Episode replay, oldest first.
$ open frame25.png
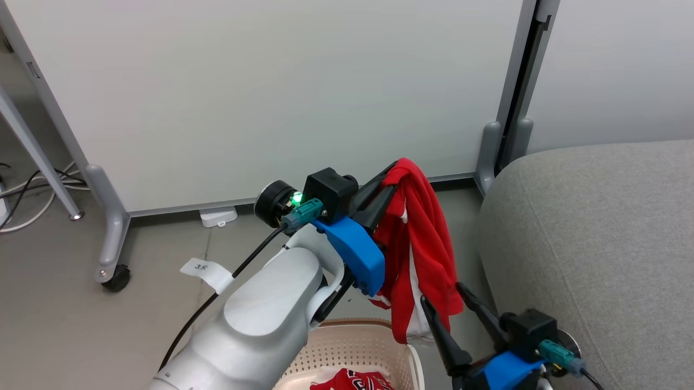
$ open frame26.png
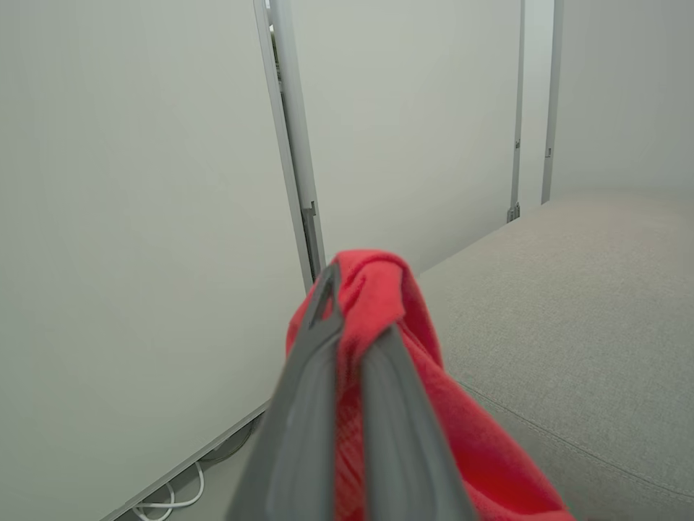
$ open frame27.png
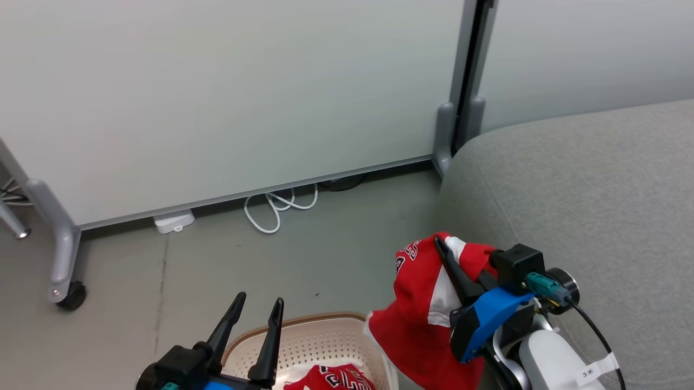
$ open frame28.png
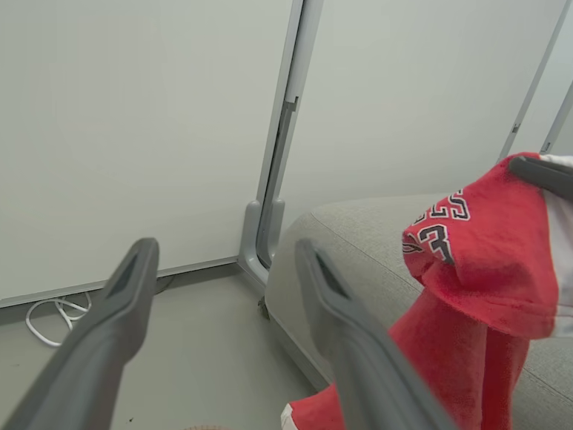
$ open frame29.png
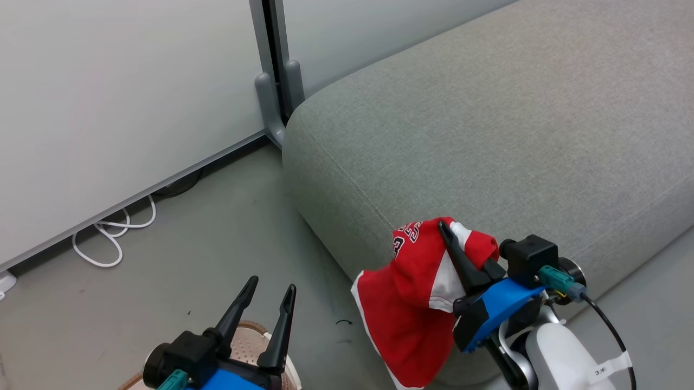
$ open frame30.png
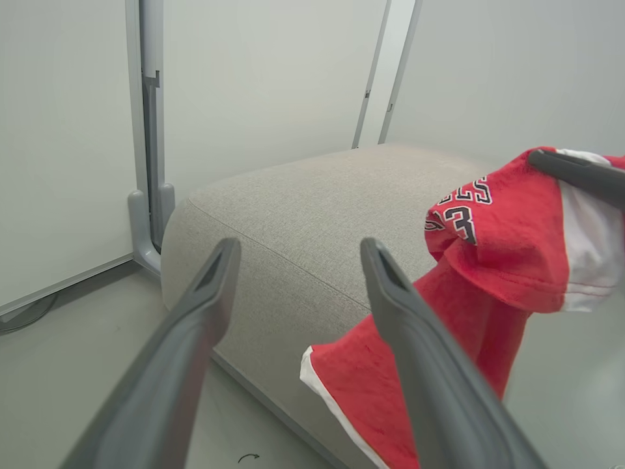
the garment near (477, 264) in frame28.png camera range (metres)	0.186
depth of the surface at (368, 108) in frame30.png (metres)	1.450
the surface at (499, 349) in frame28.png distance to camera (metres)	0.208
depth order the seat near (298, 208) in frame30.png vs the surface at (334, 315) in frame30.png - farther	seat near (298, 208) in frame30.png
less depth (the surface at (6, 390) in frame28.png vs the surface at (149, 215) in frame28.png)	surface at (6, 390) in frame28.png
